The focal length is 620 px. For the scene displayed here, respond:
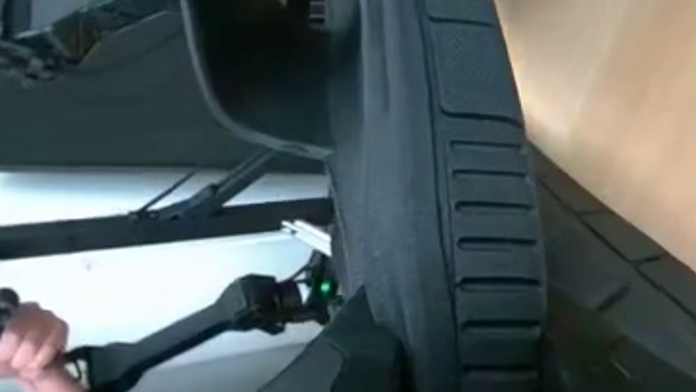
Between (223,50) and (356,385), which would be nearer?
(356,385)

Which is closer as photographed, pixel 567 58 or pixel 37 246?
pixel 567 58

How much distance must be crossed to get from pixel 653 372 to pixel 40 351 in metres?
0.870

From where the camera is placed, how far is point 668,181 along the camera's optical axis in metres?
0.171

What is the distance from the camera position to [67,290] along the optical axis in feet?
10.044

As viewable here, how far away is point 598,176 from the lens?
0.654 feet

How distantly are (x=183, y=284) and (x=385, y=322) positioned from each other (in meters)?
3.265

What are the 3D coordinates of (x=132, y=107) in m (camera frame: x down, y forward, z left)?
(-0.464, 3.307, 1.119)

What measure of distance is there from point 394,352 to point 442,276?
0.044ft

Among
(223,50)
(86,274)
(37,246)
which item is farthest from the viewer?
(86,274)

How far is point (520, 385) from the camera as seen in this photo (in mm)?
76

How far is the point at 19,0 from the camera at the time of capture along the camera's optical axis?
60.3cm

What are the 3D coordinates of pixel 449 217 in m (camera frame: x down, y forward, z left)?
(0.003, 0.083, -0.014)

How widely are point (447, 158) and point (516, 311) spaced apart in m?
0.022

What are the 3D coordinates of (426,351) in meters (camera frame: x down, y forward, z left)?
(0.020, 0.079, -0.010)

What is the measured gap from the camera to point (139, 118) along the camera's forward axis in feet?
10.847

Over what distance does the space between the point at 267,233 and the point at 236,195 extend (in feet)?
0.258

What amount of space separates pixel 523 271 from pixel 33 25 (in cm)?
61.3

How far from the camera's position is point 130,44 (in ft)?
11.058

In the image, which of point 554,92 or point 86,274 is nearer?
point 554,92

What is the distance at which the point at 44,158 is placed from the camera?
321.3cm

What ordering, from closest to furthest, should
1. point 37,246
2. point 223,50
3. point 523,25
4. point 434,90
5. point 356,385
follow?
point 356,385, point 434,90, point 223,50, point 523,25, point 37,246

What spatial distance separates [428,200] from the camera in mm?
84
